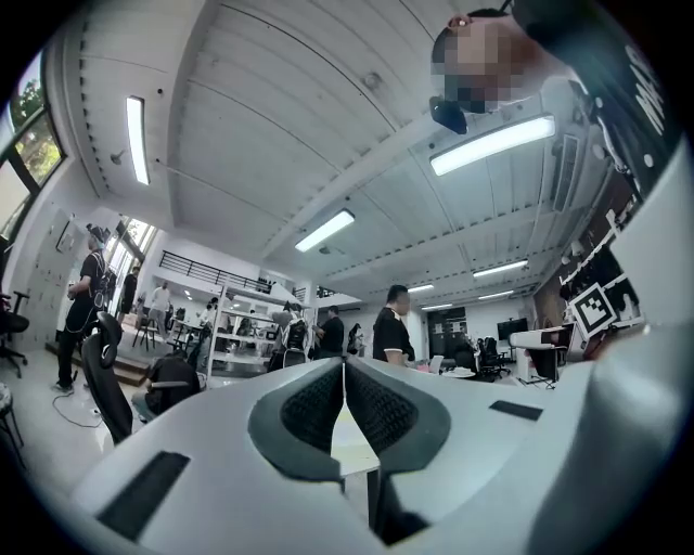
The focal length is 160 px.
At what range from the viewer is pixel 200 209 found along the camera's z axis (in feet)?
6.86

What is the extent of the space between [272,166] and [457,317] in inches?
282.90

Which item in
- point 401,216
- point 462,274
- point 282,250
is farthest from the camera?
point 462,274

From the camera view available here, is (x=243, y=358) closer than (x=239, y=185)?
No

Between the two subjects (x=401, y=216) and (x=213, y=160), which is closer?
(x=213, y=160)

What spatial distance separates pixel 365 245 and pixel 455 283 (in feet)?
11.19

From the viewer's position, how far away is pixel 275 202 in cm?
206.0

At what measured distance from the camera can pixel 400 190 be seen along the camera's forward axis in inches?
70.05

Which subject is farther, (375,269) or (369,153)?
(375,269)

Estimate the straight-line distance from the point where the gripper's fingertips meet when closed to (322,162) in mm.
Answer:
1902

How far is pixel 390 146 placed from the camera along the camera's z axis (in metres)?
1.21

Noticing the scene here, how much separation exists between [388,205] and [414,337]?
207.63 inches

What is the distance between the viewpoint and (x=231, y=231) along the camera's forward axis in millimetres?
2696

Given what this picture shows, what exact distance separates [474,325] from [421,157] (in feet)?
21.06

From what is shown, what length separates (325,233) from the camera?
2.11 m

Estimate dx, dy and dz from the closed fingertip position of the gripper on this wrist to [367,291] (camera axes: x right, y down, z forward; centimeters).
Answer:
(83.6, 37.7, 547.0)

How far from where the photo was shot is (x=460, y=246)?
2.71m

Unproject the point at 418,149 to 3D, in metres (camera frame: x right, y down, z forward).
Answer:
(0.733, -1.262, 1.263)

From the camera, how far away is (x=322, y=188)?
183.5 cm

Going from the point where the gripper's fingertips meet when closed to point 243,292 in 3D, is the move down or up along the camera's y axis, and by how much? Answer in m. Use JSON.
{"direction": "down", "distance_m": 0.187}

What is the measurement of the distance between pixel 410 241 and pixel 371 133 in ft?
6.37

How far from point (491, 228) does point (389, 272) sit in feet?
8.08

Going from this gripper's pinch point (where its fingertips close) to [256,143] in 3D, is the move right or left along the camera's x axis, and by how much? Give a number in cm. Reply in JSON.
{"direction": "left", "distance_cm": 87.5}

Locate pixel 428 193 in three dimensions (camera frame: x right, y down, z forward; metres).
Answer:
(1.069, -1.057, 1.758)

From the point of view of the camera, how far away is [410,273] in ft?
13.25

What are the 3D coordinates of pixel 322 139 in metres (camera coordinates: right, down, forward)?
(-0.188, -1.320, 1.266)

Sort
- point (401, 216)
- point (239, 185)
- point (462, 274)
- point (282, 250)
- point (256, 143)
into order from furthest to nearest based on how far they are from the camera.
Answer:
1. point (462, 274)
2. point (282, 250)
3. point (401, 216)
4. point (239, 185)
5. point (256, 143)
